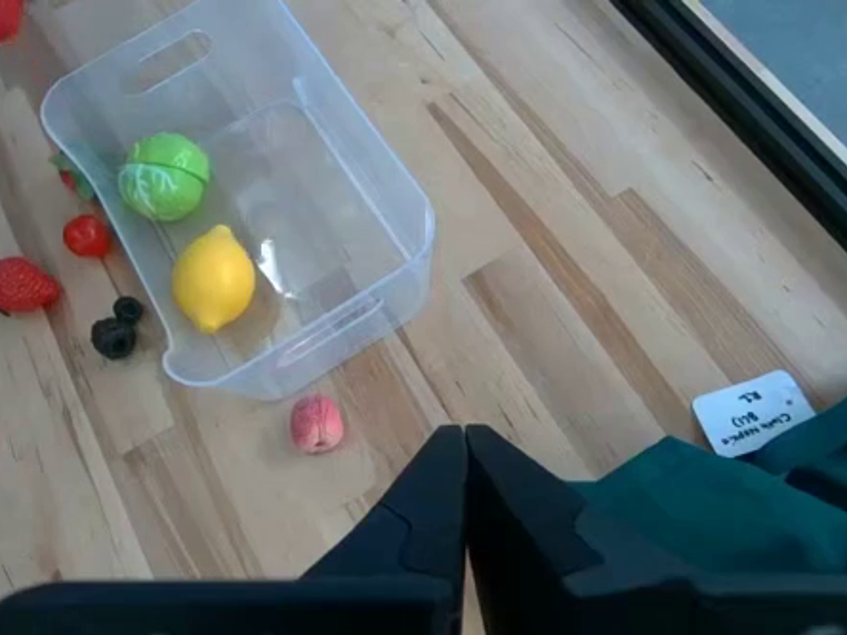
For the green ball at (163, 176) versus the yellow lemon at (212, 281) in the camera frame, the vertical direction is up.
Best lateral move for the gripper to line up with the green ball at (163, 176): left.
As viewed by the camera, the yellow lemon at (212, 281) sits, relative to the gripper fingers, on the left.
